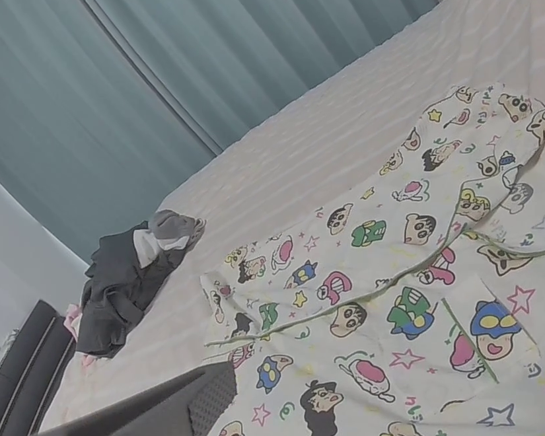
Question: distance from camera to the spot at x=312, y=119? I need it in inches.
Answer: 39.9 in

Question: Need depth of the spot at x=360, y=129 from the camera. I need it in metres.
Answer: 0.699 m

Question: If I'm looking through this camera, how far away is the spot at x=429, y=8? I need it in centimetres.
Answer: 136.2 cm

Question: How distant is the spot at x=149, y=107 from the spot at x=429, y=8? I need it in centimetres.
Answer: 155.2 cm

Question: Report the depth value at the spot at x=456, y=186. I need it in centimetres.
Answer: 35.0 cm

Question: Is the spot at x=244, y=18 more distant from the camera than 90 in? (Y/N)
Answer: N

